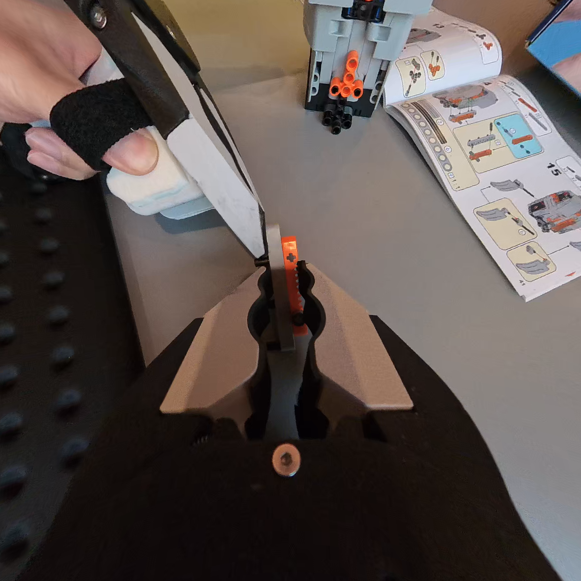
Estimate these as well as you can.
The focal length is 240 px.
* **the black studded board at 47,314 / the grey table at 393,267 distance:** 199 mm
* **depth at the black studded board at 47,314:** 124 mm
* **closer to camera (the open instruction booklet at 490,176 vs the small black pin at 260,261):** the small black pin
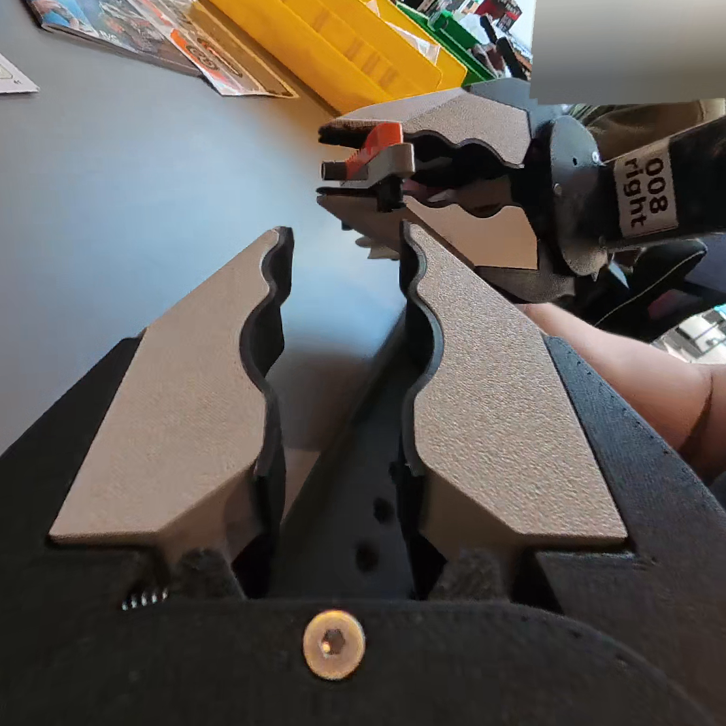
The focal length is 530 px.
* **the held assembly at 378,151 / the yellow bin at 319,4 distance:** 457 mm
* **depth at the dark grey table at 28,229:** 205 mm
* **closer to camera (the held assembly at 378,151 vs the yellow bin at 319,4):** the held assembly
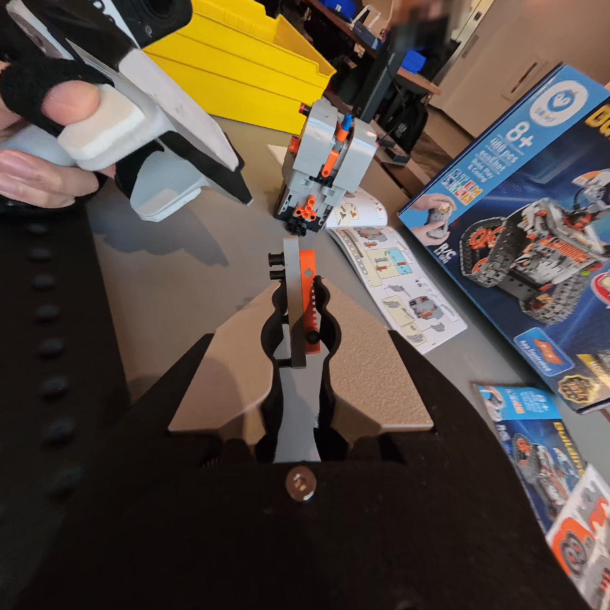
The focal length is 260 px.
* **the surface at 360,98 / the table at 185,284 distance:** 687 mm
* **depth at the brick model at 325,161:** 232 mm
* **closer to camera (the surface at 545,335 vs the table at 185,284):** the table at 185,284
